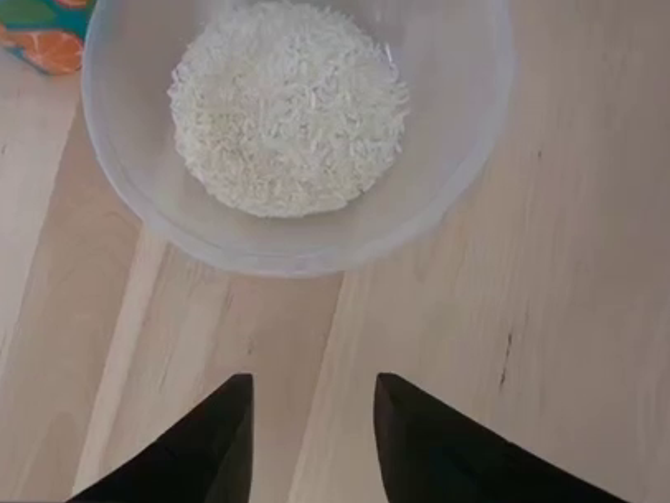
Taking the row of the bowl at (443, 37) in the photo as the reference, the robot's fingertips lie below it.
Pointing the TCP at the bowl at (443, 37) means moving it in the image up.
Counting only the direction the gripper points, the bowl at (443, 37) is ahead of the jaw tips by 13 cm.
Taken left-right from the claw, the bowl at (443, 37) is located 6 cm to the right.
